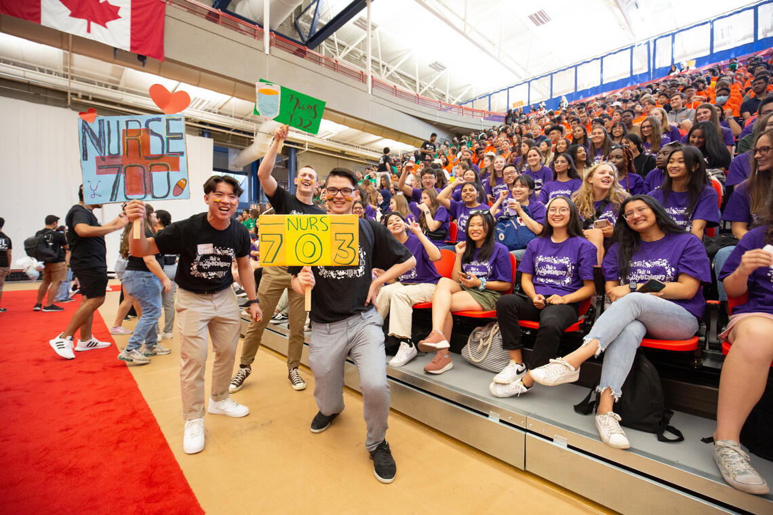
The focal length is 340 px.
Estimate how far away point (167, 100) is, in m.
2.121
